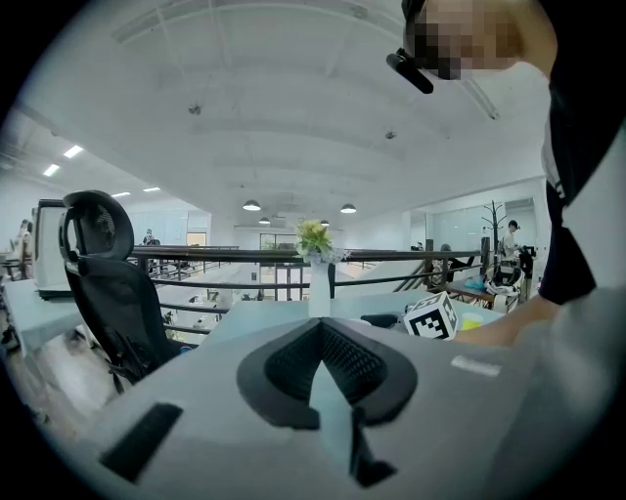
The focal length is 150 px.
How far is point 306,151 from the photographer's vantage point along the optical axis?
355.1 cm

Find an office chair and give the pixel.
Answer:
(107, 284)

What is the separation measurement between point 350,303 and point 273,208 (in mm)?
5822

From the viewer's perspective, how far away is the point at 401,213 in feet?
13.32

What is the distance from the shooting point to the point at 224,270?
497.7cm

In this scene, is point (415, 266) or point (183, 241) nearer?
point (415, 266)

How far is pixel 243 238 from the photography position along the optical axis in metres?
5.89

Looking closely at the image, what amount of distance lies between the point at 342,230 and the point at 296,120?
4999mm

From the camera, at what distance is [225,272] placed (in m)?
4.92

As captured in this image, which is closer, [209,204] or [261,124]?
[261,124]

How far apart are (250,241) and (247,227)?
2.153 ft

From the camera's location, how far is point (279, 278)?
781.6 centimetres

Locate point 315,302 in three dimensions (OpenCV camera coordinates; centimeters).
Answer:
(-1.0, 22.7, 58.5)

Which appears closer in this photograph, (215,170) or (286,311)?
(286,311)

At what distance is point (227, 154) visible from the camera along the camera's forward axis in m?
3.23

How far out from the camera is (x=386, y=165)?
12.899 ft

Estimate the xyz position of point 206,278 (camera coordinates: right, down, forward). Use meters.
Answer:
(-3.264, 0.929, 3.701)

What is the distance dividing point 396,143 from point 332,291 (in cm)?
389.2
